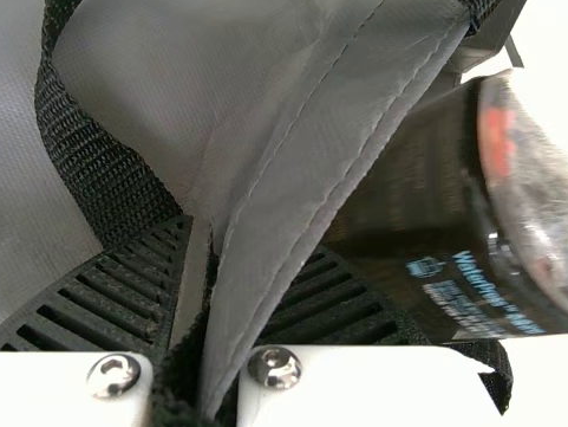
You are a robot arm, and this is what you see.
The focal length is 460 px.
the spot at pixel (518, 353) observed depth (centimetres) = 41.4
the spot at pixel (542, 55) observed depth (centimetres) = 52.4
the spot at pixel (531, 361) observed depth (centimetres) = 41.7
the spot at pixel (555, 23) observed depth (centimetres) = 54.6
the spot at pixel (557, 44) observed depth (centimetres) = 53.7
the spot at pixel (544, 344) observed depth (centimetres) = 42.3
